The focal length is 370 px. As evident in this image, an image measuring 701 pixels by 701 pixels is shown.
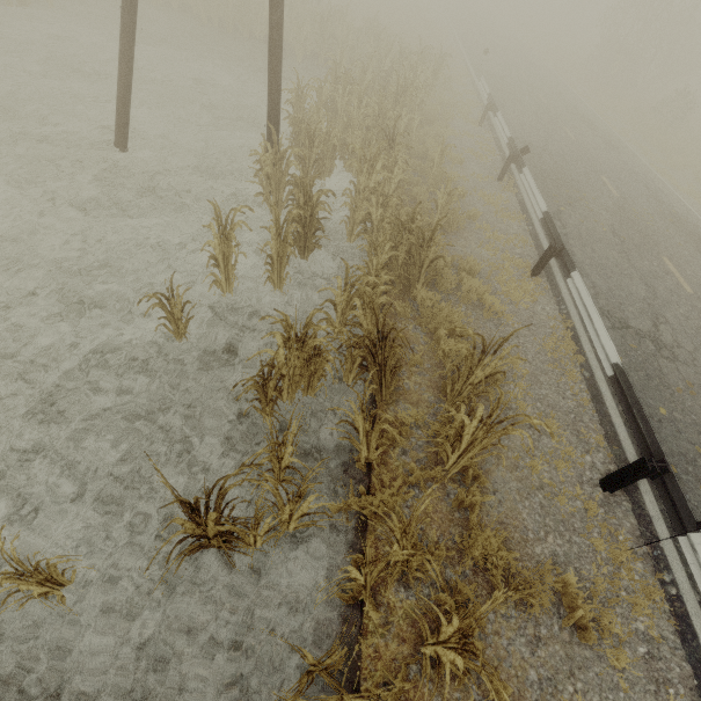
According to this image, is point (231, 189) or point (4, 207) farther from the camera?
point (231, 189)

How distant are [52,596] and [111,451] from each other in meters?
1.53

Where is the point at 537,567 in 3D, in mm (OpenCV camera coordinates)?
(2125, 2465, 4236)

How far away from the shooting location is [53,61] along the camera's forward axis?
455 inches

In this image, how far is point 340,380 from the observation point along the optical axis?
608 cm

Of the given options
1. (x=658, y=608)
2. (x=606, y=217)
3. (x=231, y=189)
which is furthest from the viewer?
(x=606, y=217)

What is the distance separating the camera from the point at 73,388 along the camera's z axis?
17.0 ft

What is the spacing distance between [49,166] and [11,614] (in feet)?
28.8

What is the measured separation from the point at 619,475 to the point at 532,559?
1801 millimetres

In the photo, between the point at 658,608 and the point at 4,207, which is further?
the point at 4,207

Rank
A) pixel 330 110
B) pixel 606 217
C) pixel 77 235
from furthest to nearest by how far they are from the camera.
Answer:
pixel 330 110, pixel 606 217, pixel 77 235

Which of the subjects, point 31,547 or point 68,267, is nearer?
point 31,547

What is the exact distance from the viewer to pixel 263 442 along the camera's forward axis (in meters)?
5.20

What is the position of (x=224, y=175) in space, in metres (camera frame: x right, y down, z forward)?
(-3.21, -4.46, 9.42)

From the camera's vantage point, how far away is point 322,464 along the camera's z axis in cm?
515

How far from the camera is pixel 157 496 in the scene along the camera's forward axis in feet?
14.9

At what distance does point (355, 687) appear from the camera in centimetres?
370

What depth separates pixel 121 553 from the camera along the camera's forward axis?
412cm

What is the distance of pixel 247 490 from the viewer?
15.6 feet

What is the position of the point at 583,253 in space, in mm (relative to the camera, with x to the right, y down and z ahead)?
(6032, -2518, 9508)

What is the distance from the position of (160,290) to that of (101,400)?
7.47 feet

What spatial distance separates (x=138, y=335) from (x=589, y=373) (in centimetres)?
784
